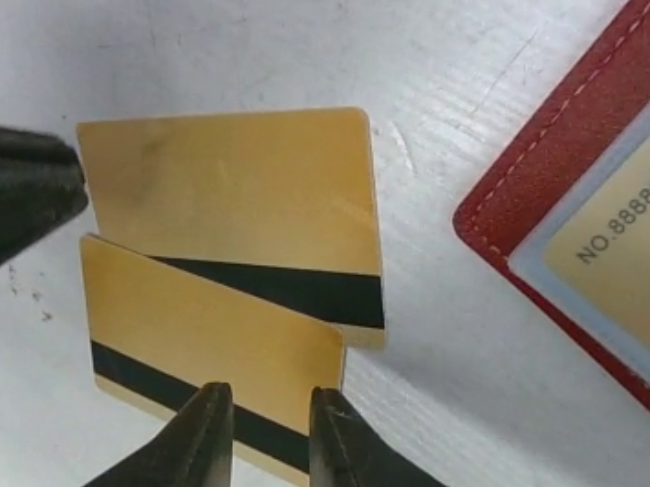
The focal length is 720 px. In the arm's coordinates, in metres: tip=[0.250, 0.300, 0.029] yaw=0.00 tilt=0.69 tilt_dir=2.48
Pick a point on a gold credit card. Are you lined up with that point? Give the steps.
Gold credit card: pixel (257, 202)
Going straight down, the gripper lands at: (333, 347)
Gap right in the image: about -0.021 m
Gap up in the image: about 0.032 m
Image right, in the arm's axes = (cos(yaw), sin(yaw)) = (cos(0.00), sin(0.00)) = (1.000, 0.000)
Image up, in the arm's axes = (-sin(yaw), cos(yaw)) = (0.000, 1.000)
Move = gap right * image right + gap up * image up = -0.021 * (1.000, 0.000) + 0.032 * (0.000, 1.000) = (-0.021, 0.032) m
New position = tip + move = (0.250, 0.300) + (-0.021, 0.032) = (0.229, 0.332) m
Length of the move = sqrt((-0.021)^2 + 0.032^2) = 0.038 m
Lined up (within 0.02 m)? 0.038 >= 0.02, so no
